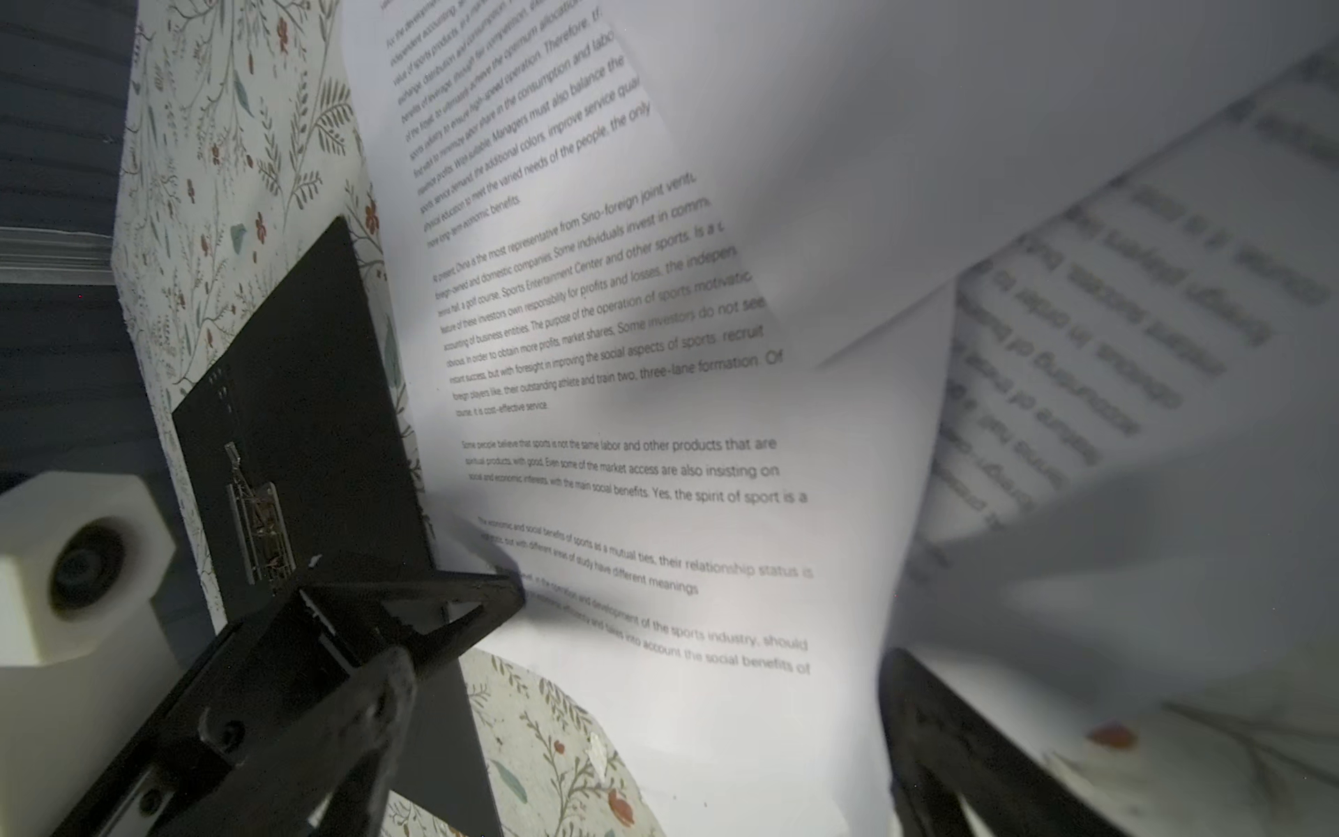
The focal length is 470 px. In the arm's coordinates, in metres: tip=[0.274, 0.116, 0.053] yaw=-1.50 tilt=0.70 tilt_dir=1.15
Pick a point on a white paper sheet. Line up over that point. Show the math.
White paper sheet: pixel (694, 483)
Where the gripper would land: (735, 581)
Gap right in the picture ≈ -0.013 m
Gap up in the picture ≈ 0.024 m
Picture right, in the arm's axes = (cos(yaw), sin(yaw)) = (cos(-1.50), sin(-1.50)) = (0.071, -0.997)
Picture up, in the arm's axes = (-sin(yaw), cos(yaw)) = (0.997, 0.071)
Move = gap right × picture right + gap up × picture up = -0.013 × (0.071, -0.997) + 0.024 × (0.997, 0.071) = (0.023, 0.015) m
New position = tip + move = (0.274, 0.116) + (0.023, 0.015) = (0.297, 0.131) m
Length of the move = √(0.023² + 0.015²) = 0.027 m
Lined up to begin with (within 0.02 m)? 0.027 ≥ 0.02, so no
